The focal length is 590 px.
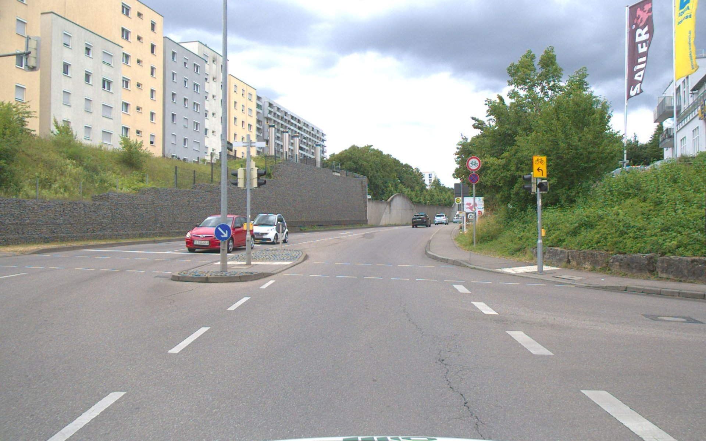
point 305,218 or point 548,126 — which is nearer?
point 548,126

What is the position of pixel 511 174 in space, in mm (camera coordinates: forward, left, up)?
(25778, -6615, 1758)

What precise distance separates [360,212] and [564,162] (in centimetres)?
5211

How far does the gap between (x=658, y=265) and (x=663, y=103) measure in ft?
191

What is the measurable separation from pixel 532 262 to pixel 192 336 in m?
14.0

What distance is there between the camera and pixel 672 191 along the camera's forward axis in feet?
59.4

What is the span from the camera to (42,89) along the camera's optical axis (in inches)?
2152

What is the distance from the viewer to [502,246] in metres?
23.0

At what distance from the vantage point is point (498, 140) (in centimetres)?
3066

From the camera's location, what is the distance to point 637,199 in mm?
18846

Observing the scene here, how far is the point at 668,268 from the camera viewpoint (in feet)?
52.4

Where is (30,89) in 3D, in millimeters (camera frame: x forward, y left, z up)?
(50177, 27724, 10263)

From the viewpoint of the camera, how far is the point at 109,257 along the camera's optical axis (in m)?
19.7

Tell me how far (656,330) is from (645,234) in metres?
9.70

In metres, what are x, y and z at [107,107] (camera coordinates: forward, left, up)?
(62.19, 26.26, 10.95)

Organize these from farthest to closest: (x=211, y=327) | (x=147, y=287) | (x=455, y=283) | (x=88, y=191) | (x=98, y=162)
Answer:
(x=98, y=162)
(x=88, y=191)
(x=455, y=283)
(x=147, y=287)
(x=211, y=327)

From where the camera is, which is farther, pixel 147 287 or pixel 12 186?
pixel 12 186

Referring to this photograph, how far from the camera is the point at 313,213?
2337 inches

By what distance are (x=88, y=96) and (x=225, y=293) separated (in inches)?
2175

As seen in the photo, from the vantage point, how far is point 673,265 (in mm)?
15782

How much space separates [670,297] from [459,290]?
4561 mm

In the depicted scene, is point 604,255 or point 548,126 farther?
point 548,126

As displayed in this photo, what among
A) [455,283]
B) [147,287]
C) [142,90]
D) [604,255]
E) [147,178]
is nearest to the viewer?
[147,287]
